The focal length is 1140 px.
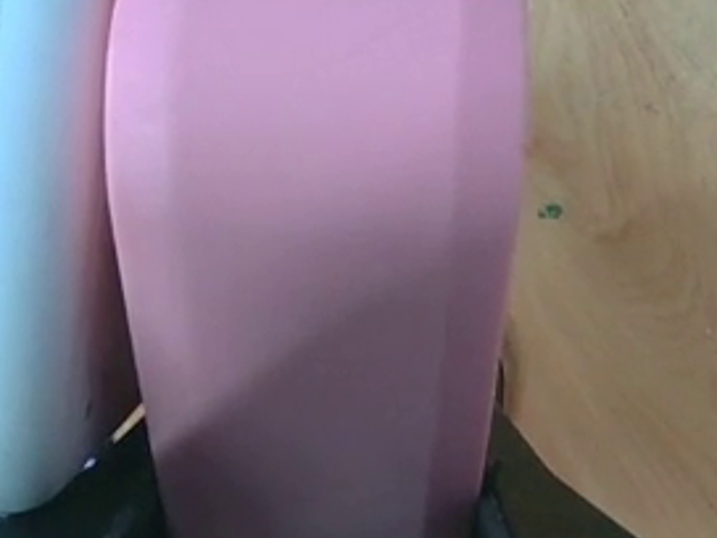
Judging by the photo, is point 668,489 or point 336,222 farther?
point 668,489

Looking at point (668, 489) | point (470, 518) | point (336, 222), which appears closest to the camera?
point (336, 222)

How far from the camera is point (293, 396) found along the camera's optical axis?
0.091m

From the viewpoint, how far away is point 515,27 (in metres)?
0.081

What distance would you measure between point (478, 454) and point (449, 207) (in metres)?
0.027

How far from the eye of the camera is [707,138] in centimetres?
24.1

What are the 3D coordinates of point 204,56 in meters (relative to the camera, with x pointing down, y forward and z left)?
(-0.015, 0.079, 0.011)

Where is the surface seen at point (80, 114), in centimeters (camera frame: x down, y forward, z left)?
(-1.2, 8.5, 2.1)

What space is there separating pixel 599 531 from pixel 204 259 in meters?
0.040

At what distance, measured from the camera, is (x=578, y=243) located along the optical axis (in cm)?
25.8

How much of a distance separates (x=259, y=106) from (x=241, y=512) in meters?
0.040

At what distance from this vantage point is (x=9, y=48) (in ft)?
0.271

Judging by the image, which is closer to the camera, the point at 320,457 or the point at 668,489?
the point at 320,457

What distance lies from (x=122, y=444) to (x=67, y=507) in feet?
0.055

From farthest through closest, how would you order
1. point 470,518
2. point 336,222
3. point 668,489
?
point 668,489 > point 470,518 > point 336,222

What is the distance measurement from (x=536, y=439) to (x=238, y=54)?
7.77 inches

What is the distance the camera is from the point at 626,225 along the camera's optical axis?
251mm

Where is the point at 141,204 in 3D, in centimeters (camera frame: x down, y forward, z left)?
(-0.5, 8.2, 1.6)

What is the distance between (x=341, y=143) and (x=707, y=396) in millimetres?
181

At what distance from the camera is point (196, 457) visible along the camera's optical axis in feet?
0.318

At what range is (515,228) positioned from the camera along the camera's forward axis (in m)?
0.083

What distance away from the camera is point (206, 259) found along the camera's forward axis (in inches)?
3.30
